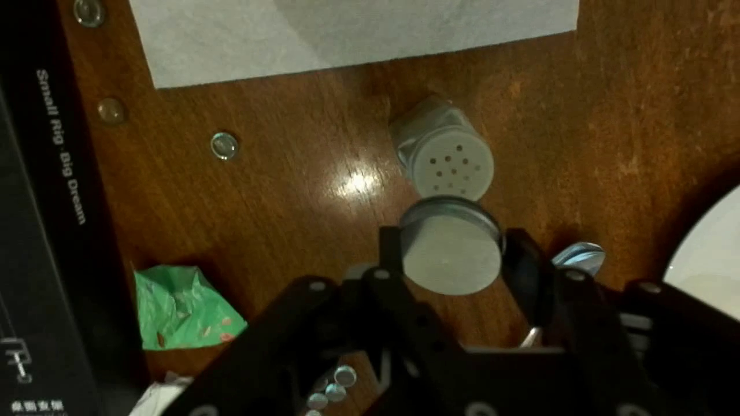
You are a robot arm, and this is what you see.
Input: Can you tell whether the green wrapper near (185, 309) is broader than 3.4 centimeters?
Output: Yes.
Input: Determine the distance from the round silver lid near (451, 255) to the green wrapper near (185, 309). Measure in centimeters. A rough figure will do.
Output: Approx. 24 centimeters.
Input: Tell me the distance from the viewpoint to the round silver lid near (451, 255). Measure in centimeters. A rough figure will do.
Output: Approx. 16 centimeters.
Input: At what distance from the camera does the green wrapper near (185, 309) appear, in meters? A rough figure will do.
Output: Approx. 0.32 meters.
